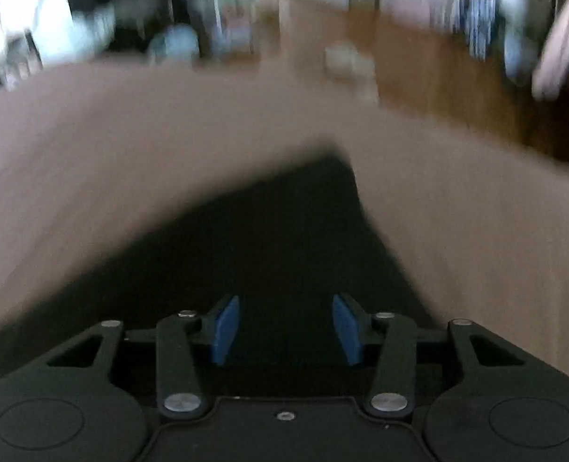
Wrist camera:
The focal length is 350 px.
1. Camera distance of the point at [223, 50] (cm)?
168.7cm
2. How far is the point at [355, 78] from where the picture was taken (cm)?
151.6cm
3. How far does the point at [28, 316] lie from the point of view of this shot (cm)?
22.8cm
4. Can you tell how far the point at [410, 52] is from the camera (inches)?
67.8in
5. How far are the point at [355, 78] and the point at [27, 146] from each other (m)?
1.464m
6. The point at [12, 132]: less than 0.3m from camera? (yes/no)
No
